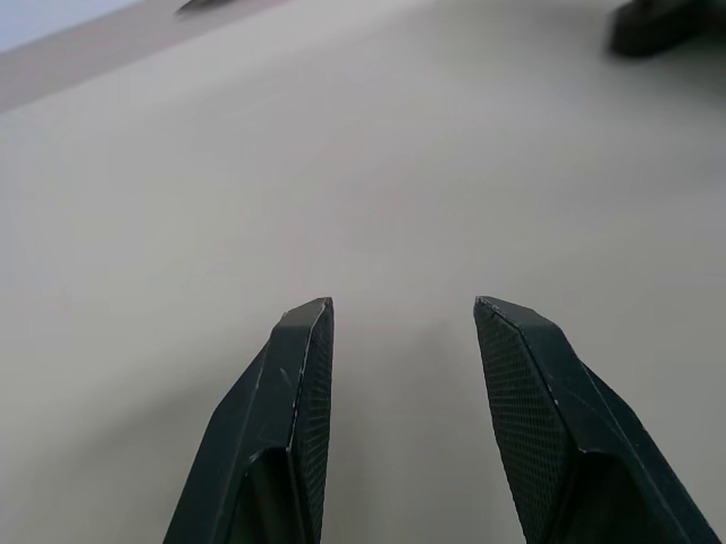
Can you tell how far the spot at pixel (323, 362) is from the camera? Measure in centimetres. That's 8.1 cm.
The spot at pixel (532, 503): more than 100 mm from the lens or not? No
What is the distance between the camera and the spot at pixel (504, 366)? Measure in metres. About 0.081 m.
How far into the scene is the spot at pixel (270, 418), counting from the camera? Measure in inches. Estimated at 2.4 in.
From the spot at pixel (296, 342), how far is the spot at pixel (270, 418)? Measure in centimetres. That's roughly 1.5 cm.
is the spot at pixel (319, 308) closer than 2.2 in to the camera No
